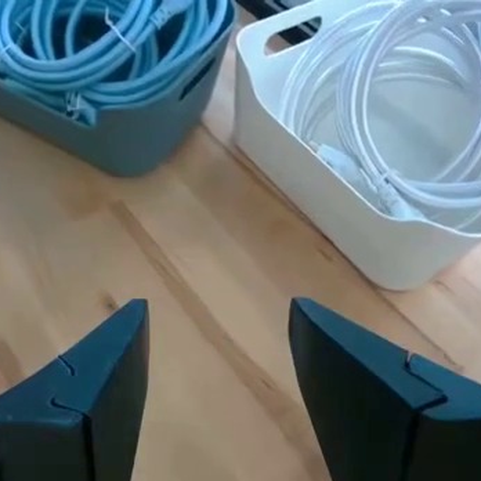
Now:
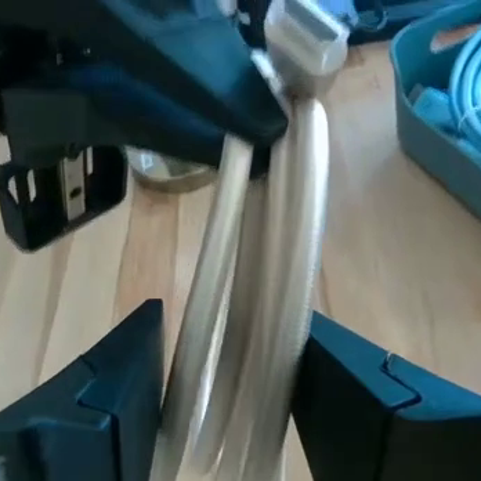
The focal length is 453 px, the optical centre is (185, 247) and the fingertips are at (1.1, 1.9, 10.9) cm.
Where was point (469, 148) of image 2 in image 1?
[15, 85]
